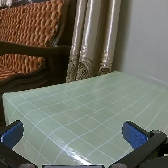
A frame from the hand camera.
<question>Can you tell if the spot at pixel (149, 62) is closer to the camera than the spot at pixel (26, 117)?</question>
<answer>No</answer>
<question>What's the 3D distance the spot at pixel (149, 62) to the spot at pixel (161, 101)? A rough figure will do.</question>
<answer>Approximately 29 cm</answer>
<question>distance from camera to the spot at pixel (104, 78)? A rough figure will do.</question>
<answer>Approximately 58 cm</answer>
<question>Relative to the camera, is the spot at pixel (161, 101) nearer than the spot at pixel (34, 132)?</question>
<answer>No</answer>
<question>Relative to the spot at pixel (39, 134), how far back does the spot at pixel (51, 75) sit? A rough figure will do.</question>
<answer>Approximately 57 cm</answer>
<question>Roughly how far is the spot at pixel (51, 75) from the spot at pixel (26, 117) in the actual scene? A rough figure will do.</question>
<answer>Approximately 56 cm</answer>
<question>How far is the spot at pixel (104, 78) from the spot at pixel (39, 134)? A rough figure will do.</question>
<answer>Approximately 38 cm</answer>
